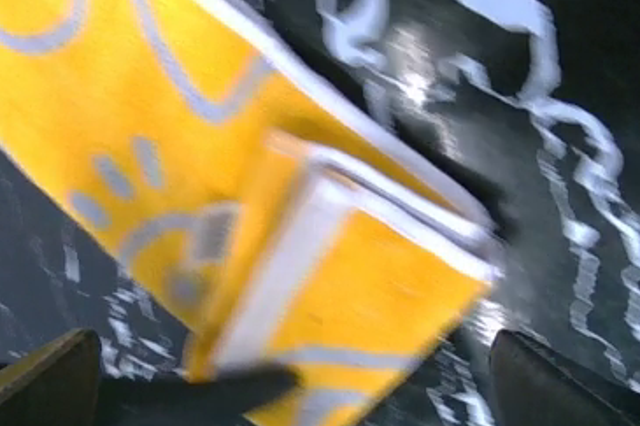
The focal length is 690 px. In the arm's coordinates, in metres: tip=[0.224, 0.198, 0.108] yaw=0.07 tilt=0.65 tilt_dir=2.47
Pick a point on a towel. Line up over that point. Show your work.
Towel: at (272, 216)
Where the gripper would land: (421, 225)
Error right in the picture ~ -0.048 m
Error up in the picture ~ -0.004 m
Picture right, in the arm's axes = (cos(yaw), sin(yaw)) = (cos(0.07), sin(0.07)) = (0.998, 0.070)
Picture up, in the arm's axes = (-sin(yaw), cos(yaw)) = (-0.070, 0.998)
Move = error right * picture right + error up * picture up = -0.048 * (0.998, 0.070) + (-0.004) * (-0.070, 0.998) = (-0.048, -0.007) m
Target = tip + move = (0.224, 0.198) + (-0.048, -0.007) = (0.176, 0.191) m
Length of the move = sqrt((-0.048)**2 + (-0.007)**2) = 0.049 m
Lined up already (within 0.02 m)? 0.049 >= 0.02, so no
